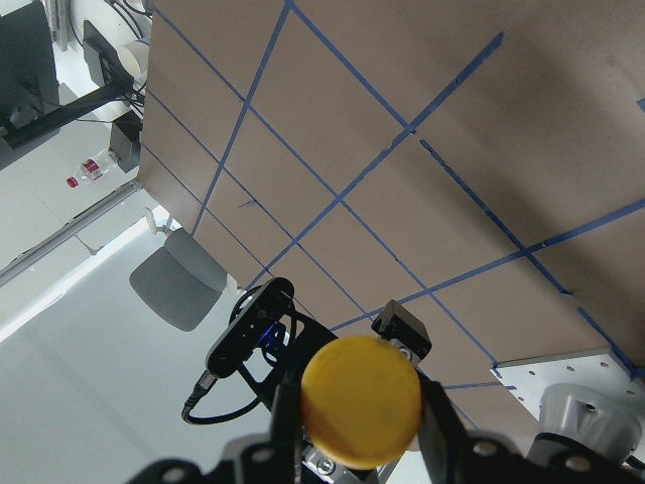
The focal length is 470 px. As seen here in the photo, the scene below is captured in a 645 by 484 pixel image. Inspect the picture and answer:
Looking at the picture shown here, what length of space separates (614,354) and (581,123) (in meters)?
0.37

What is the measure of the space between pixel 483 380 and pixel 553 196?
1.661 ft

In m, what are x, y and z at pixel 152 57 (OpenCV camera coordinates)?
(-0.348, -0.373, 0.948)

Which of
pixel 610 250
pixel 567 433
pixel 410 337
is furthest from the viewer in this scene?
pixel 567 433

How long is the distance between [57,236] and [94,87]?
47.3 centimetres

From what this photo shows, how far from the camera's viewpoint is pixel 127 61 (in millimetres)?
1070

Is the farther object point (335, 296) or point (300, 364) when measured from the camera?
point (335, 296)

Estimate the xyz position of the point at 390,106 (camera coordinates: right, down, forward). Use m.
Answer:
(0.091, -0.188, 0.650)

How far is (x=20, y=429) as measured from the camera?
7.611 ft

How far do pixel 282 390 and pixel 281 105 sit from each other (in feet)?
2.30

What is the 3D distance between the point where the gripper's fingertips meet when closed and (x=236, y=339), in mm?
191

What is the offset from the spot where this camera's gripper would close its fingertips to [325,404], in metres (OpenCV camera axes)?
(-0.012, -0.007, -0.014)

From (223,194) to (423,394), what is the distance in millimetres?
1049

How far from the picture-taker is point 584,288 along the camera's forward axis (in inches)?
25.31

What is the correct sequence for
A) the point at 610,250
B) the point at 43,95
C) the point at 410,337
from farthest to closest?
the point at 43,95 > the point at 610,250 > the point at 410,337

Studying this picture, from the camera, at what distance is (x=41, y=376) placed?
241.7 cm

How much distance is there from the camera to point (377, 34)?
589 mm

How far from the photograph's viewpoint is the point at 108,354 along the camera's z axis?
99.62 inches

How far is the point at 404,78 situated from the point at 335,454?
549mm

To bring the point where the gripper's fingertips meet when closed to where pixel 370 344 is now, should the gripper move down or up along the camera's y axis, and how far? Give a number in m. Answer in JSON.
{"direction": "up", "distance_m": 0.024}

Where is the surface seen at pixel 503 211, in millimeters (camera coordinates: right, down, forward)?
(246, -42, 644)

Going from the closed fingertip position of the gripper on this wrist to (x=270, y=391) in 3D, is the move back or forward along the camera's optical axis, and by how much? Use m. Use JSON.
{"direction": "forward", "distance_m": 0.170}

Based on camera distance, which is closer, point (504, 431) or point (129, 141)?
point (504, 431)

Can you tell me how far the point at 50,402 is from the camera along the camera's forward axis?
239.0 cm

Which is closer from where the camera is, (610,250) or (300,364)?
(300,364)

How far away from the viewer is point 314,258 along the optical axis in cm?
106.7

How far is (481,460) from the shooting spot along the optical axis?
0.355 ft
